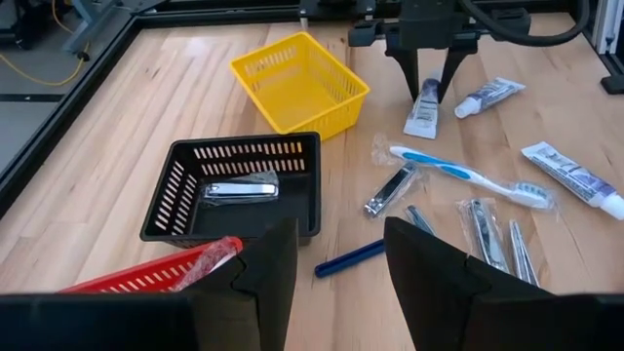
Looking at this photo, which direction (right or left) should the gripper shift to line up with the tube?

right

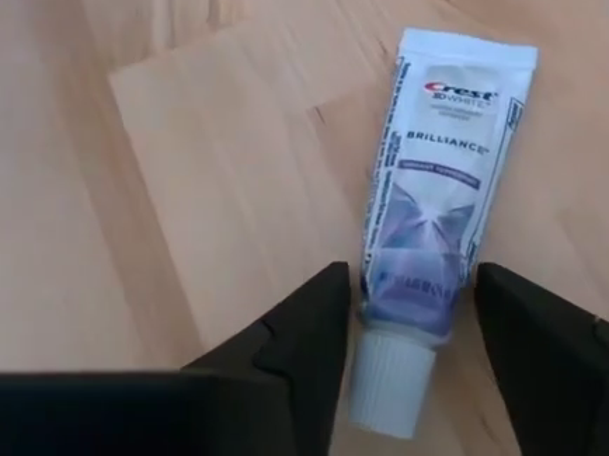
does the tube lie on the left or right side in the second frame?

right

